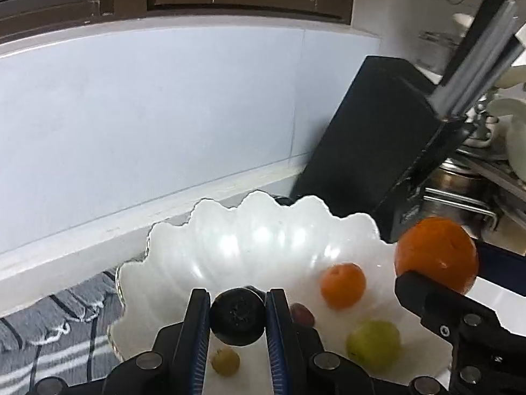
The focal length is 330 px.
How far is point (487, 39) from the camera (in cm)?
18.3
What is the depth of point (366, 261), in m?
0.33
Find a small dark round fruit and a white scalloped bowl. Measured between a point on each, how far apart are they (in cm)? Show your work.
Small dark round fruit: pixel (236, 314), depth ≈ 11.8 cm
White scalloped bowl: pixel (230, 242), depth ≈ 35.1 cm
Offset across the image ≈ 1.0 cm
Depth offset = 35.1 − 11.8 = 23.3 cm
Straight-line distance = √(offset across the image² + depth offset²) = √(1.0² + 23.3²) = 23.3 cm
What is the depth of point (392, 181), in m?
0.31
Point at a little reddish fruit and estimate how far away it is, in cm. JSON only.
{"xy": [301, 313], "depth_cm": 29.4}
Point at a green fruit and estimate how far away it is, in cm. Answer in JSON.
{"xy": [372, 344], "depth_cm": 23.5}
